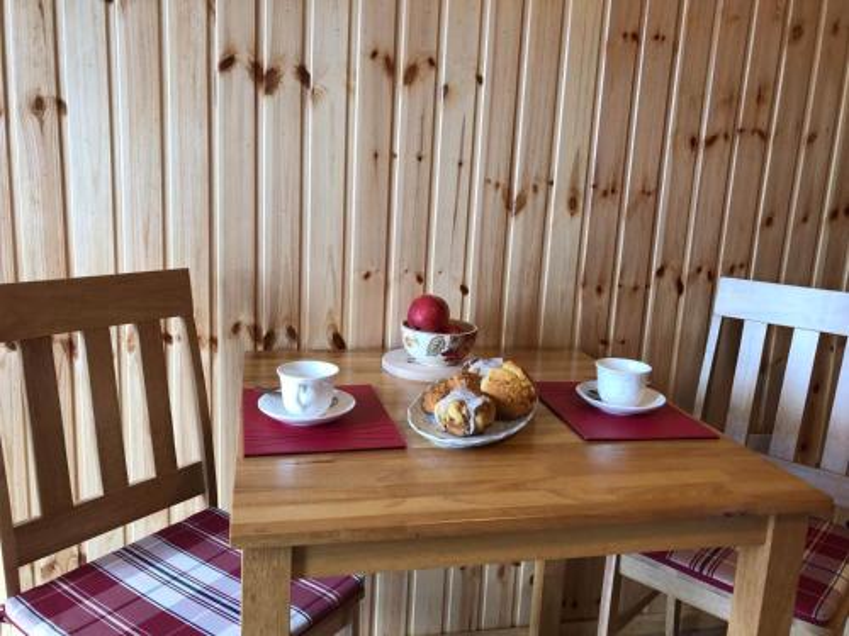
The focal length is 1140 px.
the white ceramic bowl seen at [438, 345] depth (feet): 7.0
measured distance the red placemat seen at [618, 424] to the white plate seen at [454, 441] (feet): 1.0
direct distance the pastry seen at [466, 412]–the white saucer seen at [292, 419] (feet): 0.9
farther from viewpoint the spot at pixel [449, 141] vs the white cup seen at [308, 387]: spot at pixel [449, 141]
deeper object, the white saucer seen at [292, 419] vs the spot at pixel [824, 180]: spot at pixel [824, 180]
depth of the pastry seen at [466, 412] (feet): 5.9
measured depth of the spot at pixel [652, 141] (feet): 8.0
